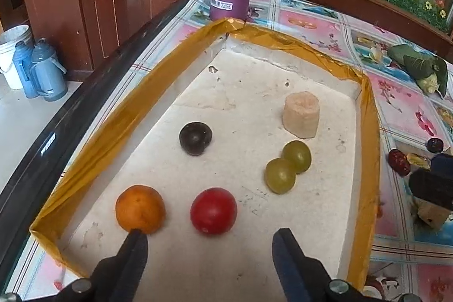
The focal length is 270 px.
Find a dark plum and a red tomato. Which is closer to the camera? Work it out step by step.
Dark plum: at (196, 138), depth ~ 20.1 cm
Red tomato: at (214, 211), depth ~ 15.9 cm
Compare the depths: 15.9 < 20.1
Closer: red tomato
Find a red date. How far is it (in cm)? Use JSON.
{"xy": [397, 162], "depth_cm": 21.6}
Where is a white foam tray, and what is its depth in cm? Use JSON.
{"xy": [369, 144], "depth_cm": 20.2}
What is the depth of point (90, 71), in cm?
137.0
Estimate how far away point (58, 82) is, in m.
1.30
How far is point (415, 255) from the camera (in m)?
0.17
